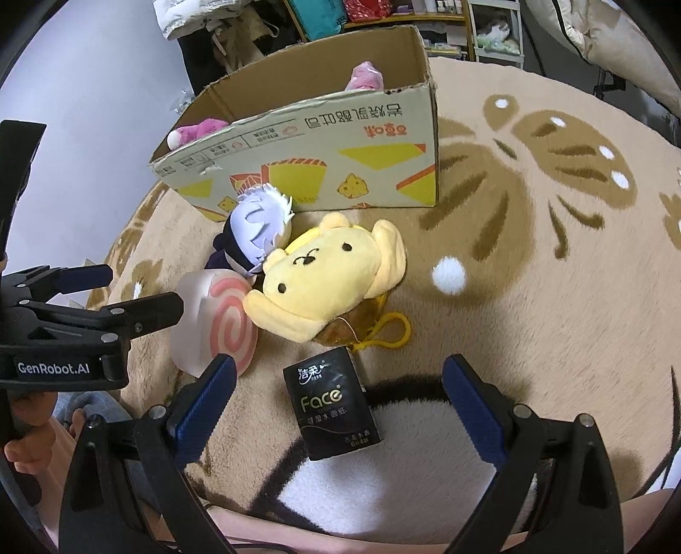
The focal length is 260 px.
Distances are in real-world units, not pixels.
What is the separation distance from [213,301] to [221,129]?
0.115m

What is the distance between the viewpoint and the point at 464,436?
127 mm

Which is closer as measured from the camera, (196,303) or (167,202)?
(196,303)

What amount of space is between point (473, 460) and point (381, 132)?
20.7 cm

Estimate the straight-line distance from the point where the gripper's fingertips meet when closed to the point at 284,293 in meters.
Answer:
0.055

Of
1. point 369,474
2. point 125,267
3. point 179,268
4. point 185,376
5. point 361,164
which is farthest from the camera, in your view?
point 125,267

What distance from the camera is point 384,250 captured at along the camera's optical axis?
0.165 meters

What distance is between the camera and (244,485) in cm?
14.9

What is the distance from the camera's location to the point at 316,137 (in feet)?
0.479

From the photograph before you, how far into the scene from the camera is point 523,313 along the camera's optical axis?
0.142 metres

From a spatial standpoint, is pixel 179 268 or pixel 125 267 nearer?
pixel 179 268

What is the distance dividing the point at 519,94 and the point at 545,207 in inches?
8.50

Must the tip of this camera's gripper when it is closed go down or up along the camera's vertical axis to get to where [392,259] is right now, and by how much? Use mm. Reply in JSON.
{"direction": "up", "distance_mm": 52}

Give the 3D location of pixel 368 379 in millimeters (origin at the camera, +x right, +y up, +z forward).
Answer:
(19, -62, 162)

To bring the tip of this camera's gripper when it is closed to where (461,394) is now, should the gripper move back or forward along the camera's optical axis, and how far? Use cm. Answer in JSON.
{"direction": "back", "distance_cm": 4.1}

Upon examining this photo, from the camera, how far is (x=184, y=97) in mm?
850

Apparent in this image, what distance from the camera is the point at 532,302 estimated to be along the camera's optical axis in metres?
0.142

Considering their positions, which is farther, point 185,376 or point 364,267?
point 185,376

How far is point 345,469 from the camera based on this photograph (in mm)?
140

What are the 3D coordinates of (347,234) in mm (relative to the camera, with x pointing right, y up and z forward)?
(5, 31, 168)

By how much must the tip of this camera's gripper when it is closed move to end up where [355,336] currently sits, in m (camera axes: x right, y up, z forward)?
(0.009, 0.003, 0.030)

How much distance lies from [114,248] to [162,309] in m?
0.457

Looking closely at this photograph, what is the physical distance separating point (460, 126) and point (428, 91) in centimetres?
15.8

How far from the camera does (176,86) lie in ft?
2.666

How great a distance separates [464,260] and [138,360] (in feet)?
1.111

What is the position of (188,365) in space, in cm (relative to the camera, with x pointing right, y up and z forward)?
(-10.5, -5.7, 15.5)

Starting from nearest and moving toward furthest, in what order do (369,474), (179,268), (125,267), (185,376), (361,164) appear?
(369,474) → (361,164) → (185,376) → (179,268) → (125,267)
